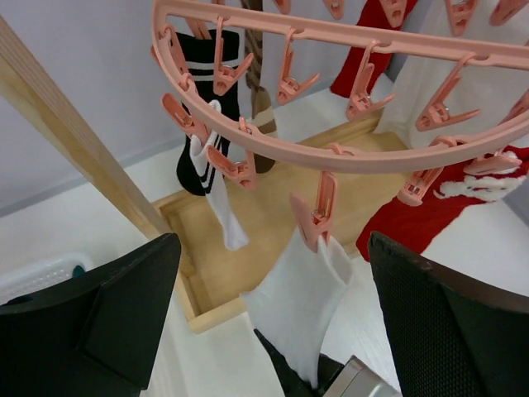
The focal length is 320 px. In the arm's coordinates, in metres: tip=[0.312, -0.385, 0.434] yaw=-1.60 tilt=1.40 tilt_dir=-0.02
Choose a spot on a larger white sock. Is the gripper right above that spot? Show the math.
Larger white sock: at (293, 306)
Spot straight below the gripper: (280, 309)
Offset right in the image ≈ 0.011 m
Offset up in the image ≈ 0.000 m
Image right, in the arm's axes = (cos(yaw), sin(yaw)) = (cos(-1.60), sin(-1.60)) = (-0.029, -1.000)
Image up, in the arm's axes = (-sin(yaw), cos(yaw)) = (1.000, -0.029)
Move = offset right × image right + offset up × image up = 0.011 × (-0.029, -1.000) + 0.000 × (1.000, -0.029) = (0.000, -0.011) m
Target = tip + move = (0.312, -0.385) + (0.000, -0.011) = (0.312, -0.396) m
Length of the move = √(0.000² + (-0.011)²) = 0.011 m
Lined up (within 0.02 m)? 0.011 < 0.02, so yes
